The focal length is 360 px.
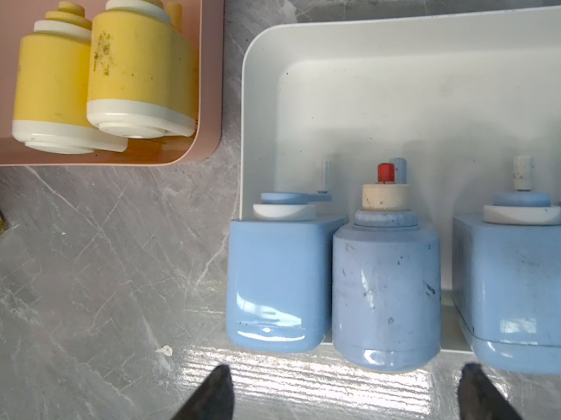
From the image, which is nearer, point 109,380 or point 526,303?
point 526,303

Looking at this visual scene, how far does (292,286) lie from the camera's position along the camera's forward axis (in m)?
0.189

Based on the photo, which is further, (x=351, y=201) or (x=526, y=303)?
(x=351, y=201)

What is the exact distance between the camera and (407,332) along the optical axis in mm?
162

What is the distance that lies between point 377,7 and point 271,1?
8.3 cm

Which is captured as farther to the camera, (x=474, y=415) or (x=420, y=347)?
(x=420, y=347)

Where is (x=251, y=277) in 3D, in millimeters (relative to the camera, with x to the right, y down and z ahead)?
(-13, 31, 197)

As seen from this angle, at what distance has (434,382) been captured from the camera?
0.793ft

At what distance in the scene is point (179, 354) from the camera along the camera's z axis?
0.310 m

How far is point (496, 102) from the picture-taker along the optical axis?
218mm

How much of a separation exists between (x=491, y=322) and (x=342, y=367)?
132 mm

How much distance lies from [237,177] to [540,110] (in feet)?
0.721

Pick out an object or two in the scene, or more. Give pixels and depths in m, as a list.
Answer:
- white box (456,28): 0.202 m

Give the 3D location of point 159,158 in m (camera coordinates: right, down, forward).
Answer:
(-0.090, -0.038, 0.301)

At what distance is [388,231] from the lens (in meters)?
0.169

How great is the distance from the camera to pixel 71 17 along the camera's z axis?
9.64 inches

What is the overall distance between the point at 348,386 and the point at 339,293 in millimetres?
117

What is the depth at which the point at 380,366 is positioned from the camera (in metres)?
0.166
